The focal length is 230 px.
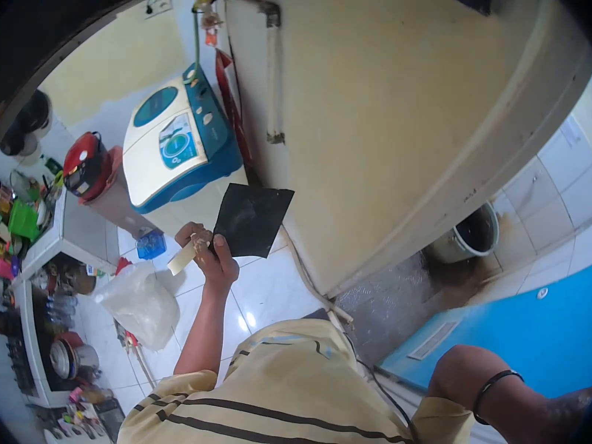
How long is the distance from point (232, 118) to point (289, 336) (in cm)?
96.0

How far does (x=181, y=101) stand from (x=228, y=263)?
86.6 centimetres

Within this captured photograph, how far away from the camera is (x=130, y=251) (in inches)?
53.52

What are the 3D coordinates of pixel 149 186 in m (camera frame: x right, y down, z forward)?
(-0.513, -0.123, 0.674)

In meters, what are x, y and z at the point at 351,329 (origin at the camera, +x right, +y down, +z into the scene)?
(0.356, 0.681, 1.312)

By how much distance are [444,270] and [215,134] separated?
1.743 metres

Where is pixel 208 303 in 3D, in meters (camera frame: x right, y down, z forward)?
(-0.153, 0.144, 0.361)

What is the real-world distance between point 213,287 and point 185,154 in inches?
21.03

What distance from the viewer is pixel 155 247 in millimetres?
1342

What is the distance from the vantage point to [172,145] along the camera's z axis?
713 mm

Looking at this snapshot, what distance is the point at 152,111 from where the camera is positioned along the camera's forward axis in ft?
2.729

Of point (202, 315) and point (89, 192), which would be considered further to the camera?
point (89, 192)

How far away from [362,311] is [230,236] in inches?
50.30

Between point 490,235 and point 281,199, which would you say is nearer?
point 281,199

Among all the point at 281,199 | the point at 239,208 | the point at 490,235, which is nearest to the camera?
the point at 239,208

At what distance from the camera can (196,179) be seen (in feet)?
2.326

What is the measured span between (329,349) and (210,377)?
0.268 m

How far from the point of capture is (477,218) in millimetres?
1291

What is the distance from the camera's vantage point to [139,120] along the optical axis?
2.730 ft

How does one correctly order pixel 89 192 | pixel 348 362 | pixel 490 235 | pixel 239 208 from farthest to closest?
pixel 490 235 → pixel 89 192 → pixel 348 362 → pixel 239 208

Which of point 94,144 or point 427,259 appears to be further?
point 427,259

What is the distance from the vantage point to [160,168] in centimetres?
69.1

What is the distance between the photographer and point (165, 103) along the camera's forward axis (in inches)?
32.87
